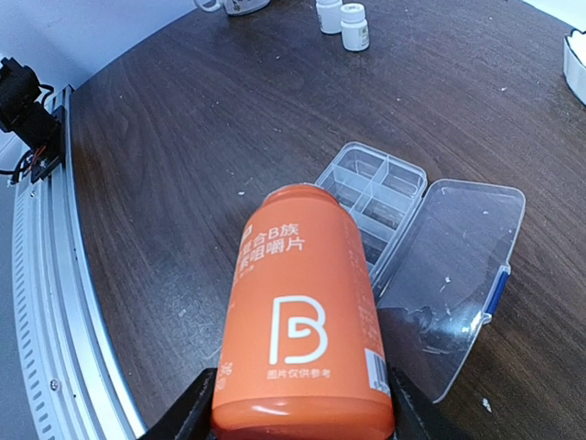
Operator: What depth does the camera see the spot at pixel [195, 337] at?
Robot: 18.8 centimeters
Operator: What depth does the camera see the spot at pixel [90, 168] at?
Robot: 31.6 centimeters
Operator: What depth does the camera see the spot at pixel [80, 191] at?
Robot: 29.9 centimeters
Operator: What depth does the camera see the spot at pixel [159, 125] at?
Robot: 31.8 centimeters
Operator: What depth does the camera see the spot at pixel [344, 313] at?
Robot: 8.1 centimeters
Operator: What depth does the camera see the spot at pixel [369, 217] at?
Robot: 18.9 centimeters
